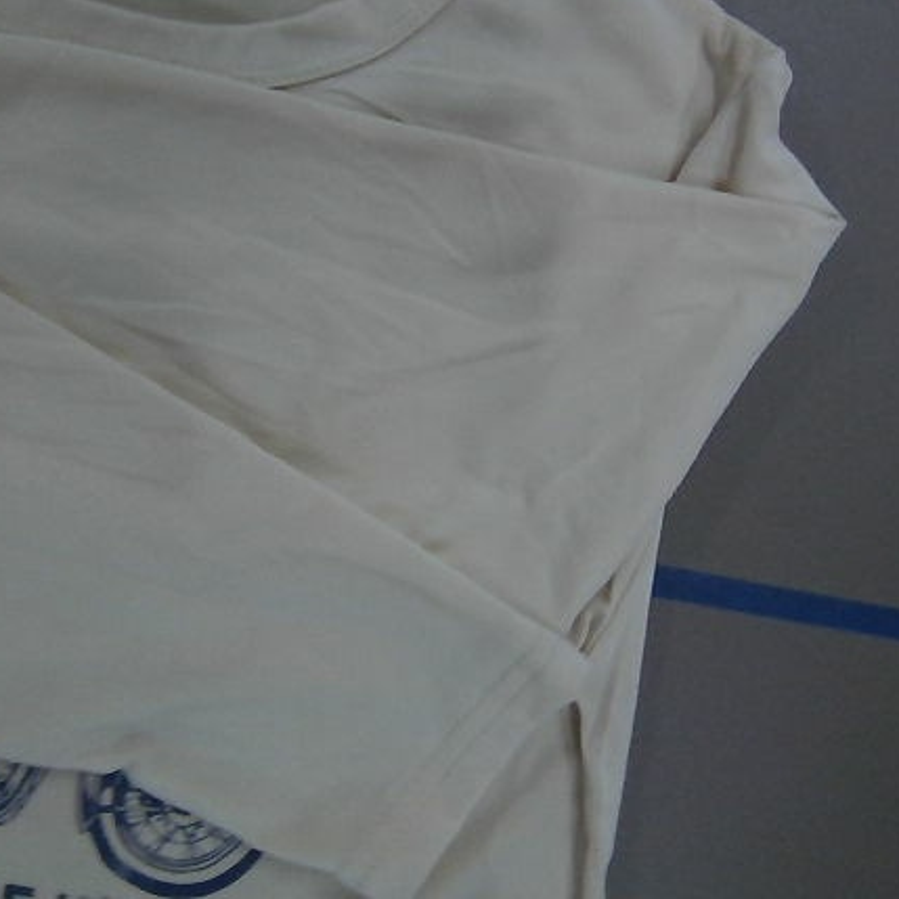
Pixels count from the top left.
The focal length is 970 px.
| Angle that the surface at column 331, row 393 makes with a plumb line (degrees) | 89 |
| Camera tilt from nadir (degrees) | 7 |
